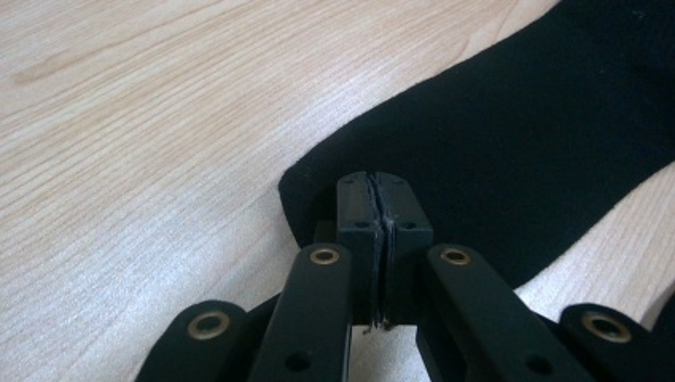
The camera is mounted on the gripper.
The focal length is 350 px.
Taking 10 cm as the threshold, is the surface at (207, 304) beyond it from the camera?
no
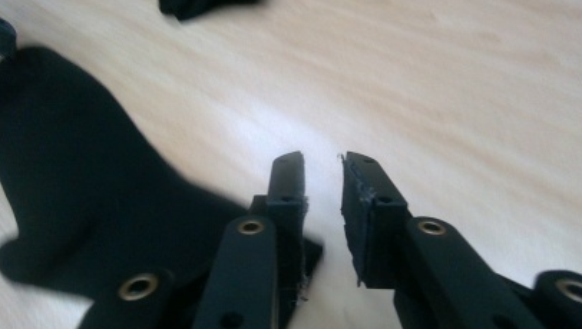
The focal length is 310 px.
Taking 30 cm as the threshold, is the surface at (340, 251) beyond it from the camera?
no
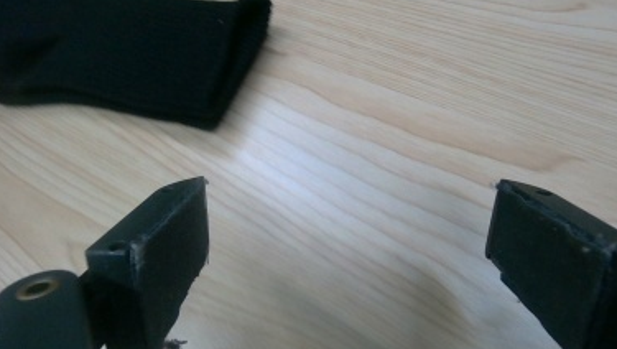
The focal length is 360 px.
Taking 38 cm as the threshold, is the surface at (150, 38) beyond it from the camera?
no
